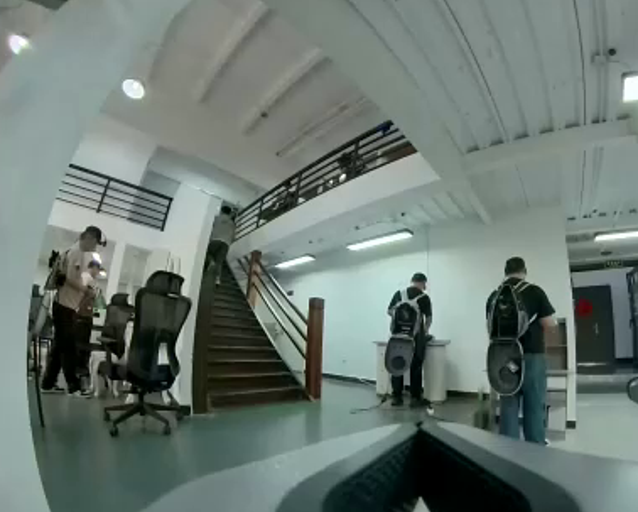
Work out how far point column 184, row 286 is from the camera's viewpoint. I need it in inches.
96.6 inches.
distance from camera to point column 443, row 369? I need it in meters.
2.568 meters.
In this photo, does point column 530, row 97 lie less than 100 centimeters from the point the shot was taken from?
No.
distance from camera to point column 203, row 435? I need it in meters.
1.662 meters.
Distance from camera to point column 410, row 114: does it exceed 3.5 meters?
No.
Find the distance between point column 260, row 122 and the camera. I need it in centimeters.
676.4 centimeters.
